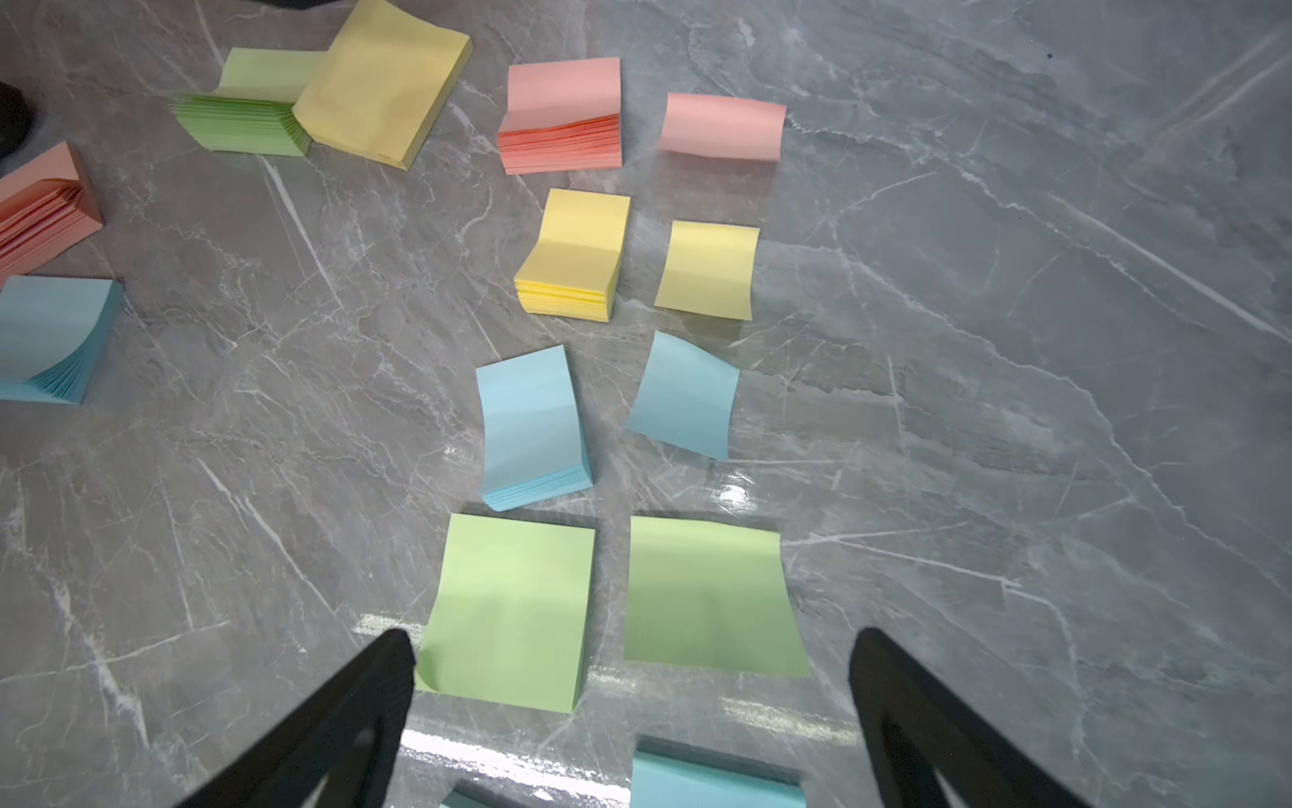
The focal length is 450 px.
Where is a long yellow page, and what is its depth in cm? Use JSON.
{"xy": [392, 65], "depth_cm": 31.0}
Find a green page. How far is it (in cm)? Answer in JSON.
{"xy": [710, 615], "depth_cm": 22.1}
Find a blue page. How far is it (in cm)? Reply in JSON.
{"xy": [684, 402], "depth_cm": 25.0}
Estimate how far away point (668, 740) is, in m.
0.22
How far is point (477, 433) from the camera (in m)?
0.26
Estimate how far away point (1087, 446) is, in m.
0.23
